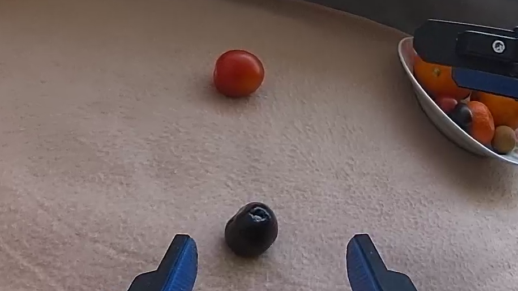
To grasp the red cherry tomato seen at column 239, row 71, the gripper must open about 33 mm.
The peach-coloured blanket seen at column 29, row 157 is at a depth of 144 mm.
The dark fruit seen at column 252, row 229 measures 25 mm across.
